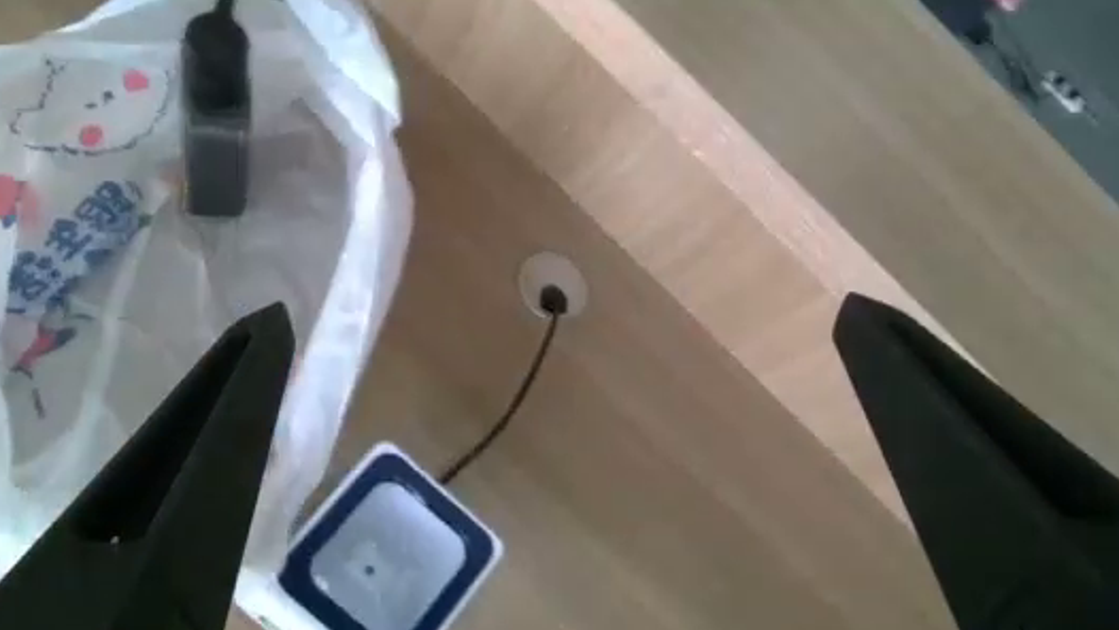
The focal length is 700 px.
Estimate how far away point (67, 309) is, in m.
0.400
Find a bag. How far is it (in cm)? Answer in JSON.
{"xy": [18, 360], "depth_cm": 38.2}
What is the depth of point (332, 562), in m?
0.357
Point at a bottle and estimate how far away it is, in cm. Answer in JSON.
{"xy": [213, 105], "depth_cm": 36.6}
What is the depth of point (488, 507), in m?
0.462
